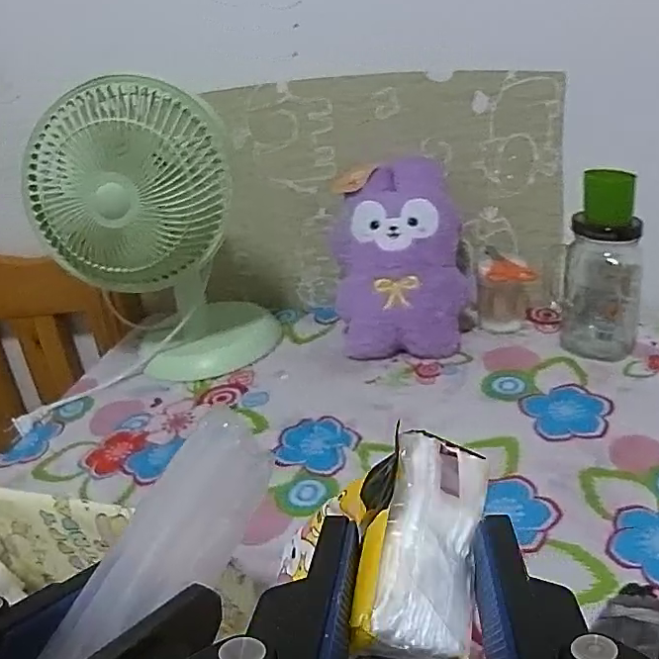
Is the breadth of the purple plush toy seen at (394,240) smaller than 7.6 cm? no
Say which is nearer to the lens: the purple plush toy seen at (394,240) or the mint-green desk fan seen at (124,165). the mint-green desk fan
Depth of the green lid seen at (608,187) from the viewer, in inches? about 21.0 in
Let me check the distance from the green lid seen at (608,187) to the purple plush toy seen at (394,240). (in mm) about 221 mm
